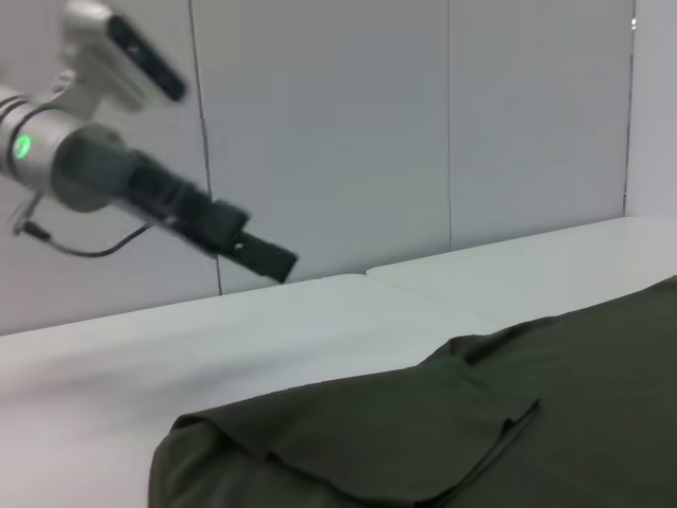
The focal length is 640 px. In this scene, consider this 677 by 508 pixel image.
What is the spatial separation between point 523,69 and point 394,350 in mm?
614

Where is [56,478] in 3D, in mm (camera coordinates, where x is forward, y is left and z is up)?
(429, 191, -148)

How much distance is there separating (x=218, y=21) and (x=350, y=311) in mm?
387

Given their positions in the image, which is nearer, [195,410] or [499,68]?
[195,410]

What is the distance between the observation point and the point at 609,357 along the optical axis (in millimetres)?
564

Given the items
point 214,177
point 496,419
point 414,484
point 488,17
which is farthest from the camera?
point 488,17

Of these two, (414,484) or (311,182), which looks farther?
(311,182)

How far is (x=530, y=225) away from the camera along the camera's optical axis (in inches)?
44.02

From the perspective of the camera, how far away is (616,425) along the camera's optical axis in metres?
0.443

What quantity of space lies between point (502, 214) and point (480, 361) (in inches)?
21.97

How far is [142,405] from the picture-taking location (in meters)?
0.531

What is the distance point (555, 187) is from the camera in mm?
1127

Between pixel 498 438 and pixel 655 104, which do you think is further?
pixel 655 104

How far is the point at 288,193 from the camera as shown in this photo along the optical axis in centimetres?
87.4

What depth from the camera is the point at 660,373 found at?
0.525 meters

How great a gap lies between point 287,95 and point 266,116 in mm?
41

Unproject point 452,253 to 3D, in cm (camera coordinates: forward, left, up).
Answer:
(101.7, -17.1, 0.4)

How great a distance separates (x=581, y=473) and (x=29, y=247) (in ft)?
2.023

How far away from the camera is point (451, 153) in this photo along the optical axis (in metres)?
0.999

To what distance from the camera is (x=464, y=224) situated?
104.5 cm

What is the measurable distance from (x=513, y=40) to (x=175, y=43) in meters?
0.531

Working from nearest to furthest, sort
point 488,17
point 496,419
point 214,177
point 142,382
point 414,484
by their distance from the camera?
point 414,484
point 496,419
point 142,382
point 214,177
point 488,17

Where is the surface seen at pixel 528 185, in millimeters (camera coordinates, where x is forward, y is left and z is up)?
(1095, -313, 119)
